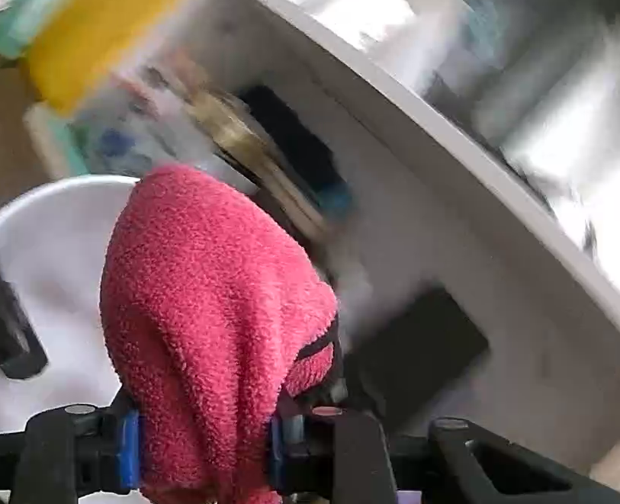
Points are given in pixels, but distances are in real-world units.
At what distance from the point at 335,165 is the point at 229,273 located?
0.433m

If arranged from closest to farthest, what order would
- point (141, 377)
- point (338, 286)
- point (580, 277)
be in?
point (141, 377)
point (580, 277)
point (338, 286)

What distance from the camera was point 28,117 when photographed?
467mm

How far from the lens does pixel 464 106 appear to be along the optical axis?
90.32 inches

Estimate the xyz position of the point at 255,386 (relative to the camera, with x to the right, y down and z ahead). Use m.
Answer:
(-0.010, 0.026, 0.108)

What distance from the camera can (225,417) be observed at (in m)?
0.105

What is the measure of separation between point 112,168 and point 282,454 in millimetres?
405

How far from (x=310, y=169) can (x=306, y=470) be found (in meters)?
0.458

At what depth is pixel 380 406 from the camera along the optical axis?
0.358m

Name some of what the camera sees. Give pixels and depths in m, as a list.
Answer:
- red cloth (210, 306): 0.110 m

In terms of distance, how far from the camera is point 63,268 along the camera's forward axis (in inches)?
8.19

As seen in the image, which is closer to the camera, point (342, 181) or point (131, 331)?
point (131, 331)

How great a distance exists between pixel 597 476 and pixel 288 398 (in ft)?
1.211

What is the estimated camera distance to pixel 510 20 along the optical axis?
81.87 inches

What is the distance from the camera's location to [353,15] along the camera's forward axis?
0.502 metres

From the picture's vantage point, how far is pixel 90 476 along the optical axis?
0.090m

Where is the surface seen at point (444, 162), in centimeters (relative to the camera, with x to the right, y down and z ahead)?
(9.6, -6.3, 39.4)

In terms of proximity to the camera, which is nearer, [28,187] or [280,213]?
[28,187]
